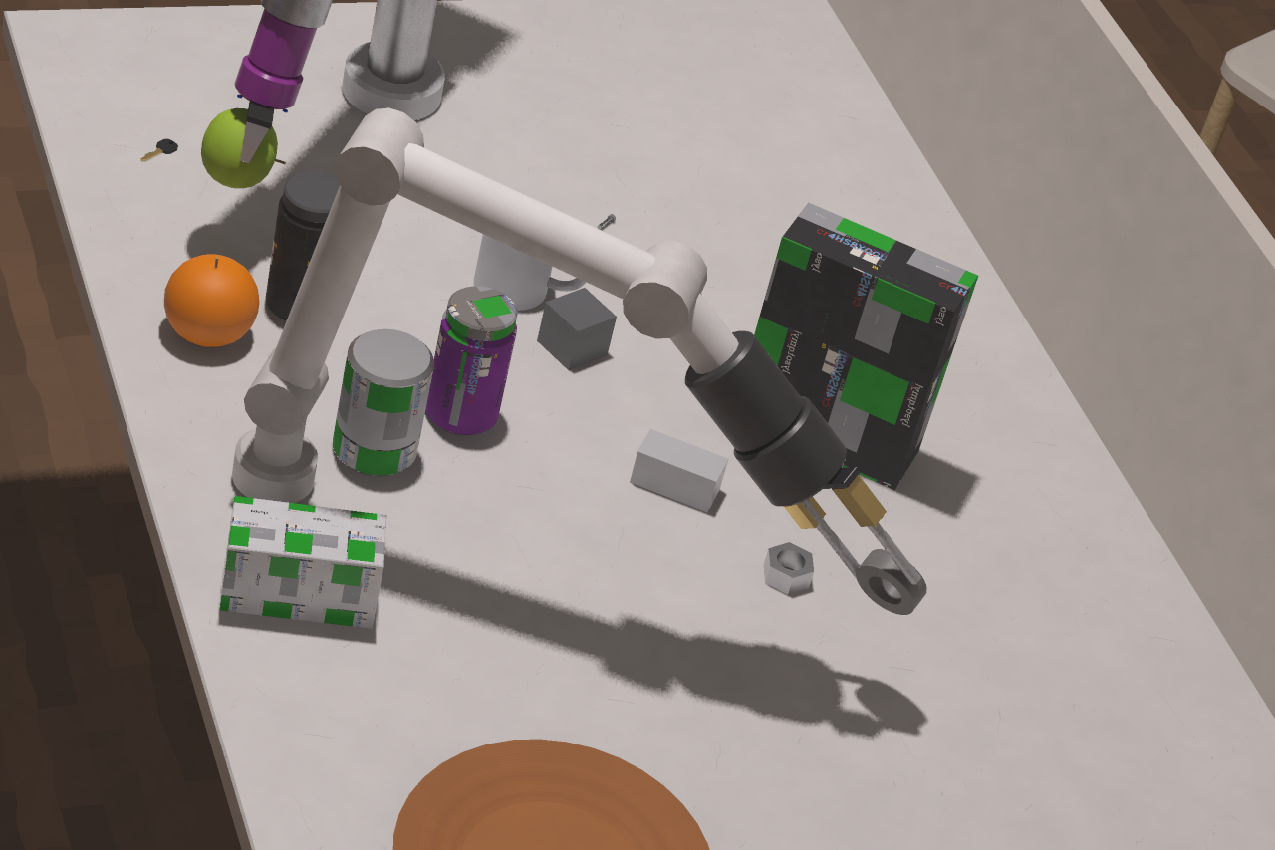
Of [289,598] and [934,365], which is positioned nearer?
[289,598]

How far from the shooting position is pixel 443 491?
2.571 m

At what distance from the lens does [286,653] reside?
2.392m

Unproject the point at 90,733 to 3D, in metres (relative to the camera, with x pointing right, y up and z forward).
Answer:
(-0.599, -0.337, 3.268)

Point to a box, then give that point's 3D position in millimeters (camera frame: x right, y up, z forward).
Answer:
(864, 333), at (197, 79, 2603)

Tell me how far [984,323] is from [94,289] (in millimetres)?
853

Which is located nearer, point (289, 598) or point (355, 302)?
point (289, 598)

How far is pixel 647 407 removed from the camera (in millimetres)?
2706

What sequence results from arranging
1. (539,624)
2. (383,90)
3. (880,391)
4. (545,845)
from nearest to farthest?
(545,845) < (539,624) < (880,391) < (383,90)

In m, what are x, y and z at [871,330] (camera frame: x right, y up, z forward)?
(0.203, 0.082, 2.598)

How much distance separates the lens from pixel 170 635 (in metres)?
3.400

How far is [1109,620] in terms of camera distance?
2610mm

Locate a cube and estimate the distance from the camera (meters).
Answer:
[576,328], 2.696 meters

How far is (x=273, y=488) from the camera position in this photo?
2499 millimetres

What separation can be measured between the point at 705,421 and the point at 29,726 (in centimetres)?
96.9

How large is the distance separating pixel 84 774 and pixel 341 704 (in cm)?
94.6

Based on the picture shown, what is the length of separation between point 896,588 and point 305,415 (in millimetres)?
503

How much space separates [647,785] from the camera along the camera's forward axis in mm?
2337

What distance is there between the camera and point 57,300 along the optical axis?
3797 mm
